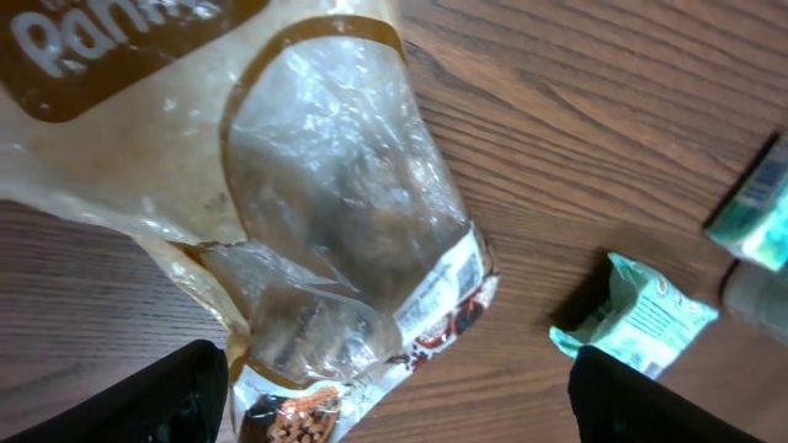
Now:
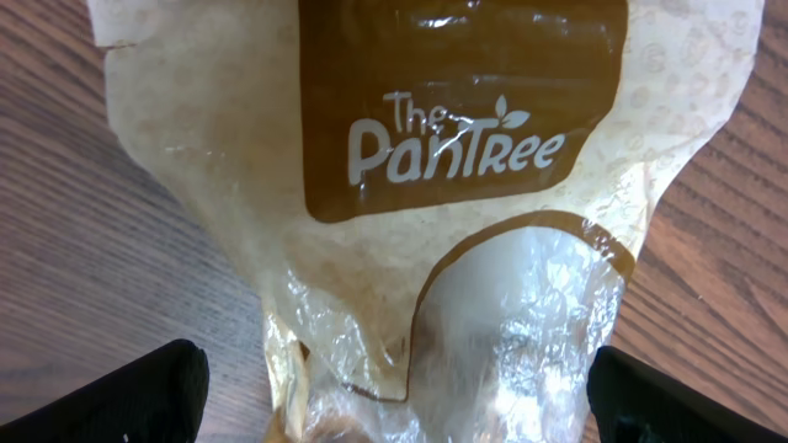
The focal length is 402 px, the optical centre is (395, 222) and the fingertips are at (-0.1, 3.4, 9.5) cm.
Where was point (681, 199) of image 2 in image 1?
[461, 25]
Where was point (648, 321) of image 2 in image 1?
[485, 142]
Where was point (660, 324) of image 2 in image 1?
[496, 141]
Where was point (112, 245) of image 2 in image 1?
out of view
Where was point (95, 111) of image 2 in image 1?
out of view
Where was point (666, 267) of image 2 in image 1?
[478, 89]
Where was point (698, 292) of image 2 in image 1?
[513, 103]
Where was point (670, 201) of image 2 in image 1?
[452, 28]
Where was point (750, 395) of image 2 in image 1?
[591, 182]
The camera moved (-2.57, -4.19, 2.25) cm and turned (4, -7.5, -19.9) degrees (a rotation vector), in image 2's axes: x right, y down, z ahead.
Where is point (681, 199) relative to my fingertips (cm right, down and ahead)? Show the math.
In image 1: (461, 25)
Lens distortion: small
With the camera's turn undone = (461, 25) rotated by (-4, 7.5, 19.9) degrees = (573, 94)
Disparity in x = 573 - 681 = -108 px
Pixels from centre = 573 - 395 = 178 px
Depth = (focal length * move right - pixels from centre * move ahead) / disparity = (402 * (-2.57) - 178 * 2.25) / (-108) = (-1033.14 - 400.5) / (-108) = -1433.64 / (-108) = 13.3 cm
Right of the camera = (x - centre x) * depth / focal length = (681 - 395) * 13.3 / 402 = 9.5 cm
Down from the camera = (y - centre y) * depth / focal length = (199 - 222) * 13.3 / 402 = -0.8 cm
Offset = (right, down, depth) - fingertips = (9.5, -0.8, 13.3) - (-0.1, 3.4, 9.5) = (9.6, -4.2, 3.8) cm
Between the fingers? no
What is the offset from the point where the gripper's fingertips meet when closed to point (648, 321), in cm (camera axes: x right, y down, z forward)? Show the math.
In image 1: (485, 142)
Lens distortion: small
With the camera's turn undone = (485, 142) rotated by (-4, 7.5, 19.9) degrees = (558, 213)
Disparity in y = 213 - 321 = -108 px
Pixels from centre = 213 - 222 = -9 px
Depth = (focal length * move down - pixels from centre * move ahead) / disparity = (402 * (-4.19) - (-9) * 2.25) / (-108) = (-1684.38 - (-20.25)) / (-108) = -1664.13 / (-108) = 15.4 cm
Right of the camera ≈ 9.8 cm
Down from the camera ≈ 3.9 cm
Offset = (right, down, depth) - fingertips = (9.8, 3.9, 15.4) - (-0.1, 3.4, 9.5) = (9.9, 0.5, 5.9) cm
Between the fingers? no
